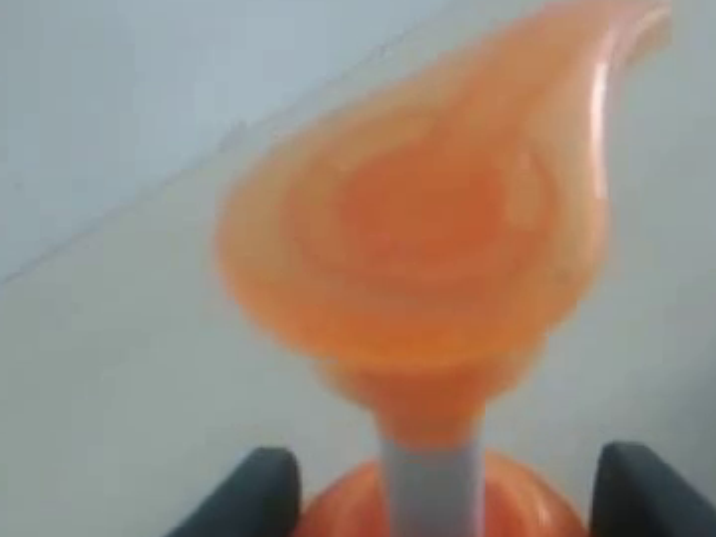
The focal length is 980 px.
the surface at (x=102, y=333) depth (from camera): 0.531 m
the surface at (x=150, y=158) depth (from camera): 0.597 m
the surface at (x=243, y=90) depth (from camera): 0.617 m
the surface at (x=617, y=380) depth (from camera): 0.430 m
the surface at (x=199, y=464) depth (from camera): 0.449 m
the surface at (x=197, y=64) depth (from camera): 0.588 m
